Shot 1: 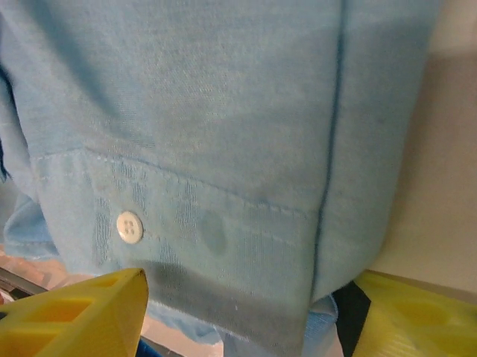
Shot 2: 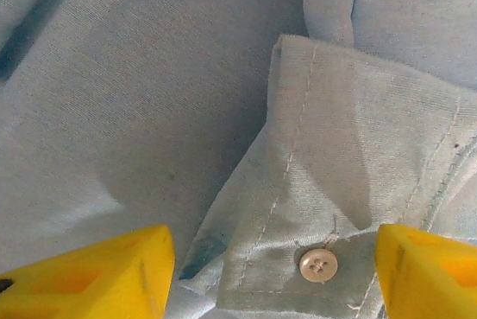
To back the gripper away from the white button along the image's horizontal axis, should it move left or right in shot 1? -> right
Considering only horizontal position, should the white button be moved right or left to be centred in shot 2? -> left
